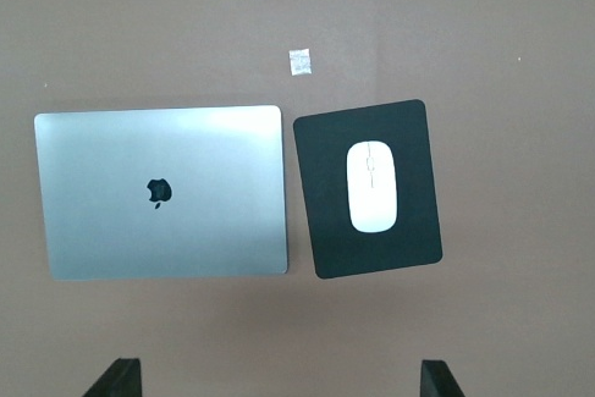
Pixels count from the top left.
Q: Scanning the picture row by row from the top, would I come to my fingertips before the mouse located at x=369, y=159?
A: No.
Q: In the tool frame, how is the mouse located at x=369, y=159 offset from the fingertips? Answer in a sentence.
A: Measured from the fingertips in the tool frame, the mouse located at x=369, y=159 lies 8.1 cm right, 6.5 cm up and 43.2 cm forward.
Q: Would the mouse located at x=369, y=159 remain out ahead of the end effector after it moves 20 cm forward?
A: yes
